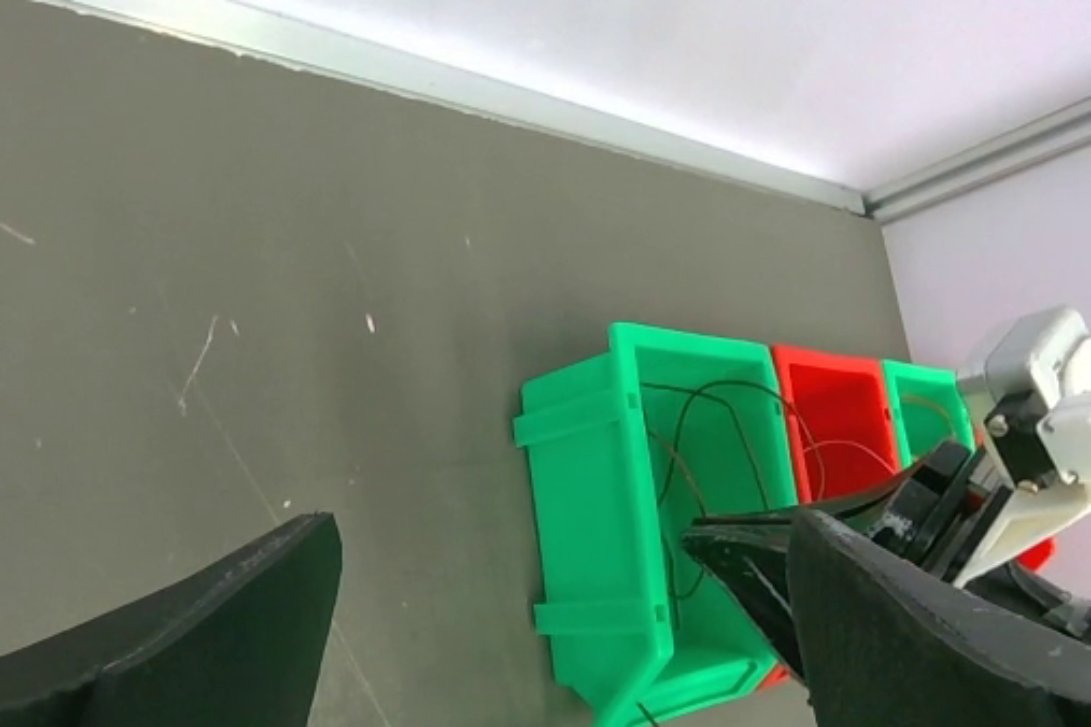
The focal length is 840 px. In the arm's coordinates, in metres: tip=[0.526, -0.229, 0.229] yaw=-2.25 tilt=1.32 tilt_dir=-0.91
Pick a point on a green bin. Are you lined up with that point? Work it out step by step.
Green bin: at (648, 637)
Going straight down, the gripper lands at: (173, 633)
Error right in the image ≈ 0.163 m
Error up in the image ≈ 0.005 m
Image right, in the arm's axes = (cos(yaw), sin(yaw)) = (cos(-2.25), sin(-2.25)) = (-0.628, -0.778)
Image up, in the arm's axes = (-sin(yaw), cos(yaw)) = (0.778, -0.628)
Move = error right · image right + error up · image up = 0.163 · (-0.628, -0.778) + 0.005 · (0.778, -0.628) = (-0.098, -0.130) m
New position = tip + move = (0.526, -0.229) + (-0.098, -0.130) = (0.428, -0.359) m
Distance to move = √((-0.098)² + (-0.130)²) = 0.163 m
Lined up (within 0.02 m)? 0.163 ≥ 0.02, so no
